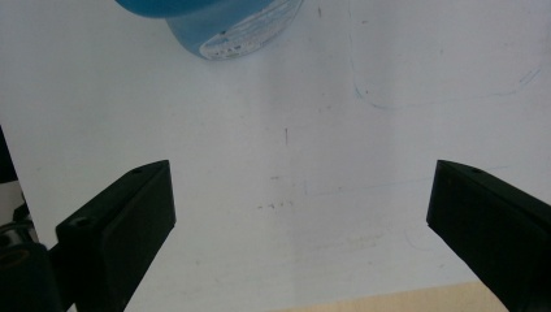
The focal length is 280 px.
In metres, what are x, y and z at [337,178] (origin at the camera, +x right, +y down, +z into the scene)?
(0.058, 0.022, 0.266)

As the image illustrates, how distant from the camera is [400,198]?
0.903ft

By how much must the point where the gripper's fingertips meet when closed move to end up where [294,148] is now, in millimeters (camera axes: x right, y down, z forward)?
(9, -13, 145)

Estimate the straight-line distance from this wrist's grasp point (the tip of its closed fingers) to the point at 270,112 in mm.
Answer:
144

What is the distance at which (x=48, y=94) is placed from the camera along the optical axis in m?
0.234

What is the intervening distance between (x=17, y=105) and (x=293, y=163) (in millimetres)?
238

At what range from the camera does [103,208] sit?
6.6 cm

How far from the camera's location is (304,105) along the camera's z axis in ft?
0.819

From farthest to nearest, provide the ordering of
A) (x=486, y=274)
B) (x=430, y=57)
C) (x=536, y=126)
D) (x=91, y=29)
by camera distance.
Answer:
(x=536, y=126)
(x=430, y=57)
(x=91, y=29)
(x=486, y=274)

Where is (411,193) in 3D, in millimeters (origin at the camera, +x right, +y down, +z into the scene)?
(133, 37, 275)

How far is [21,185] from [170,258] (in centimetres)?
14.6

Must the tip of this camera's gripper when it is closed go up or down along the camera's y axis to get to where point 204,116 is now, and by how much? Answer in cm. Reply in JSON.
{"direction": "up", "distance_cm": 4.1}

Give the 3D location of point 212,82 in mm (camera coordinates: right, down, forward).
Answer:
(-53, -62, 240)

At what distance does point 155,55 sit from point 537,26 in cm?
33.2

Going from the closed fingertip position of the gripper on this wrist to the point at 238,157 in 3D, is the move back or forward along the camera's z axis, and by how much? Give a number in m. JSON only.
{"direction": "forward", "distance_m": 0.144}

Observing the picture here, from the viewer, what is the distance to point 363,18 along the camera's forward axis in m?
0.237

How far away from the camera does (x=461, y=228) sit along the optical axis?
0.274 ft

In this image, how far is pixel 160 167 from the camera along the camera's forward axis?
0.090 metres

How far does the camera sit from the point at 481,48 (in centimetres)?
24.9

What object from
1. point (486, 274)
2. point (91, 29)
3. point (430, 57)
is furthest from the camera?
point (430, 57)

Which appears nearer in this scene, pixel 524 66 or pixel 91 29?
pixel 91 29

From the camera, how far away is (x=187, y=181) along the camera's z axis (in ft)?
0.846

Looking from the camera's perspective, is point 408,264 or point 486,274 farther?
point 408,264

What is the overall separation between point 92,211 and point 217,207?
203 mm

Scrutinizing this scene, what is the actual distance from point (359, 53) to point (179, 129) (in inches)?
6.64

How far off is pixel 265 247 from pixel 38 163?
0.217 m

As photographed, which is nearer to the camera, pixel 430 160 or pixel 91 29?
pixel 91 29
